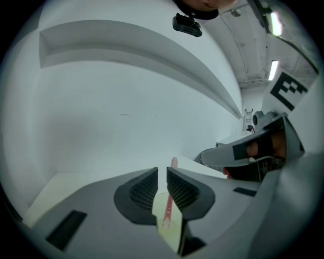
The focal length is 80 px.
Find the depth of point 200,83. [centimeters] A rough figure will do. Approximately 65 cm
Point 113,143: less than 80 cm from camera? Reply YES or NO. YES
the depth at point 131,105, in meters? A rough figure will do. Approximately 0.36 m
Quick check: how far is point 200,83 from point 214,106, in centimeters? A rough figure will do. Approximately 35 cm
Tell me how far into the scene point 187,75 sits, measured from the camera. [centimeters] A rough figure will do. Approximately 54 cm
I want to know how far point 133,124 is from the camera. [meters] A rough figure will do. Approximately 0.37 m
